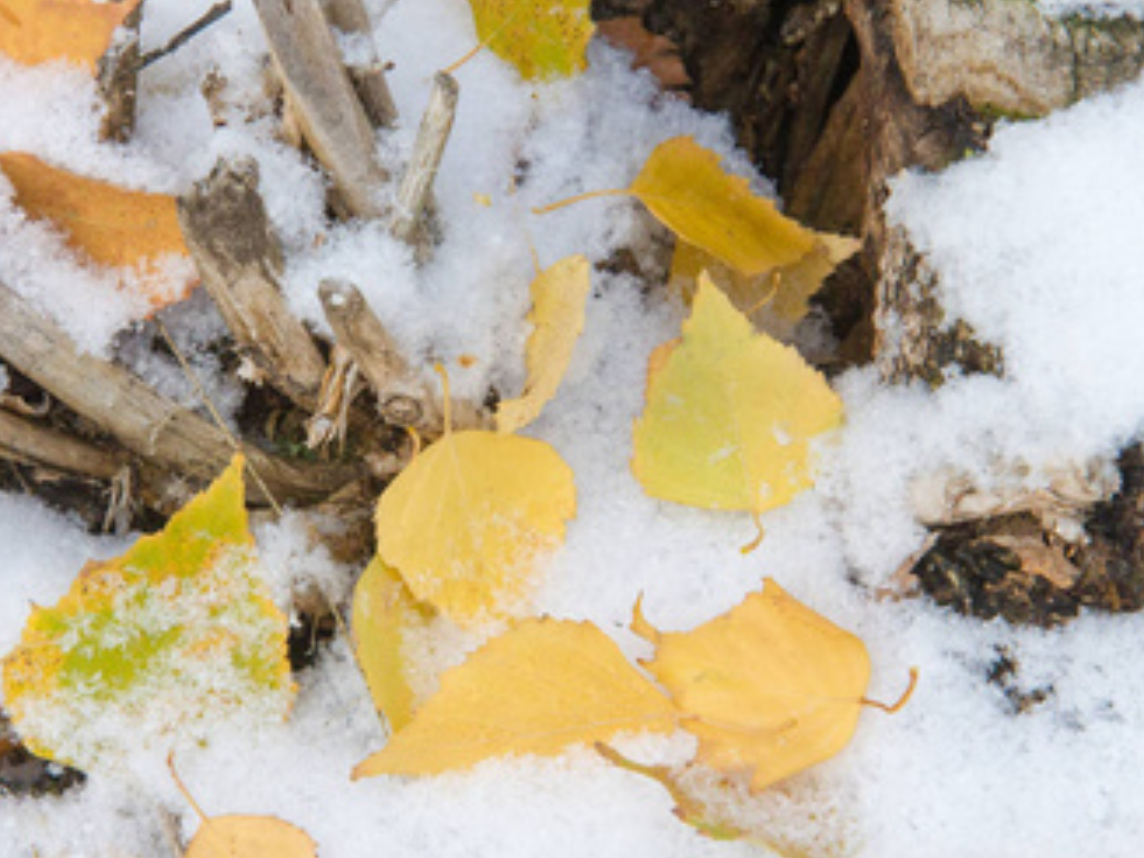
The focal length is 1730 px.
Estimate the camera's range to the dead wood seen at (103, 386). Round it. around 32 centimetres
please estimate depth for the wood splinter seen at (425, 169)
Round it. around 30 centimetres
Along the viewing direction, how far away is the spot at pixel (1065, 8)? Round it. around 29 centimetres
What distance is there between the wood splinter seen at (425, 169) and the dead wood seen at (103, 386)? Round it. around 7 centimetres
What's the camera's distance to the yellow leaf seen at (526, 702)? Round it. around 30 centimetres
